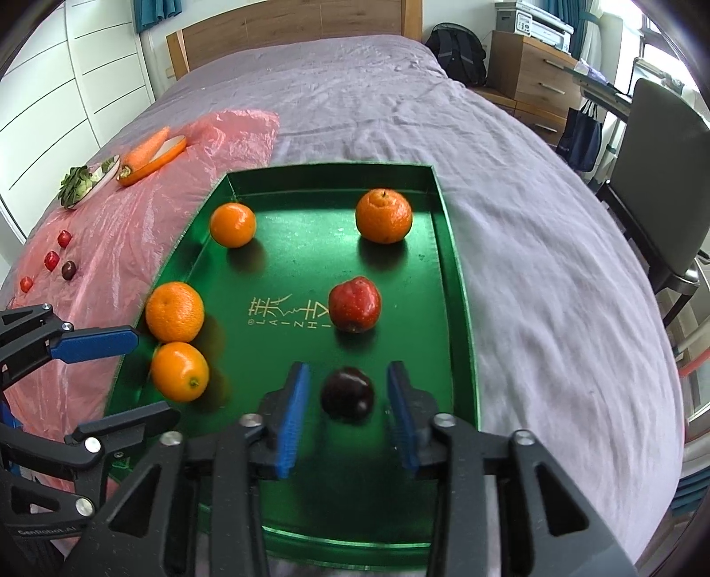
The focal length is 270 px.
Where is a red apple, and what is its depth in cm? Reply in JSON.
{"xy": [355, 304], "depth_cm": 15.3}
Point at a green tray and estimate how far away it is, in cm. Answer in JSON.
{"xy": [453, 266], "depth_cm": 16.6}
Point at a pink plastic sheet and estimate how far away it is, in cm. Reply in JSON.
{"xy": [124, 231], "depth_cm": 24.9}
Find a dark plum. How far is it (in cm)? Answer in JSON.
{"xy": [347, 395], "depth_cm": 12.8}
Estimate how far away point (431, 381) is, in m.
0.149
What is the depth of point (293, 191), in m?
0.268
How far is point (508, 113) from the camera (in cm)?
103.4
